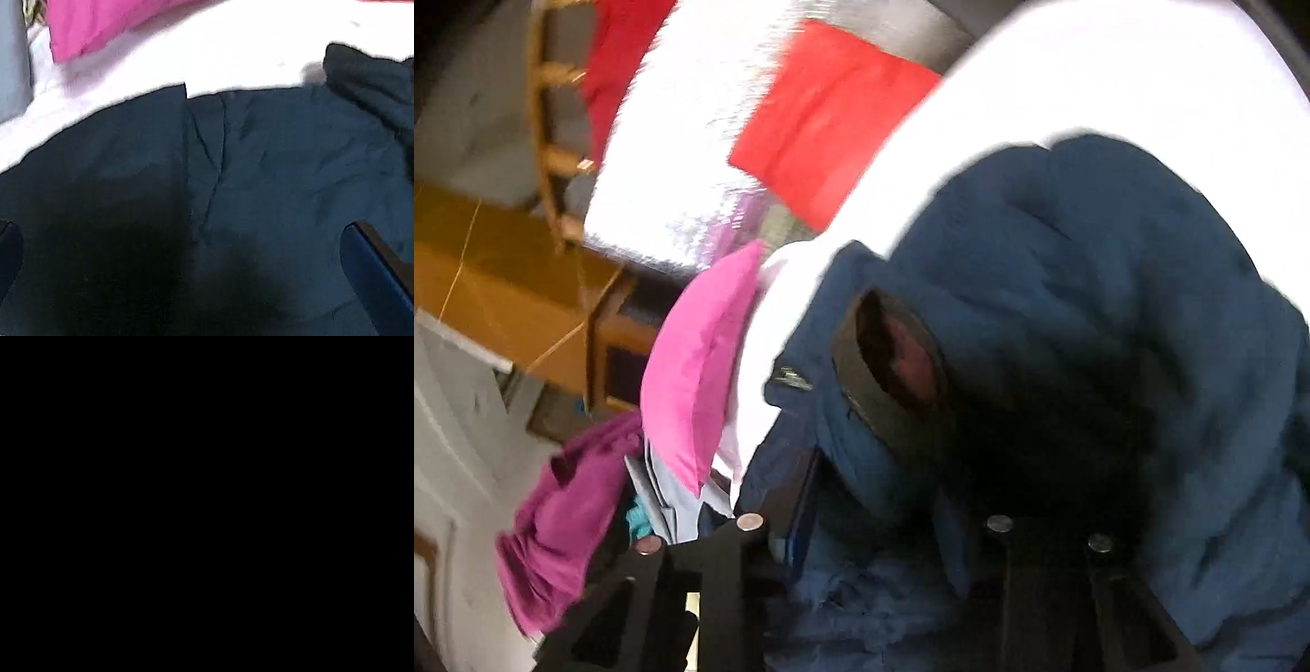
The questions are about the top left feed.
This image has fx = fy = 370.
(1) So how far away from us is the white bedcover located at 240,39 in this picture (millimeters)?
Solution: 436 mm
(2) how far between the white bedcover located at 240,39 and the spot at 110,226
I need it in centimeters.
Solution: 31.9 cm
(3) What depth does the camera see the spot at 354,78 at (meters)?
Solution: 0.312 m
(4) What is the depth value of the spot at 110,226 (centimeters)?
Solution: 19.6 cm
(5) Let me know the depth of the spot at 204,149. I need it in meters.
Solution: 0.288 m
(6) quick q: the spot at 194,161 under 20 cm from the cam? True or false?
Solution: false
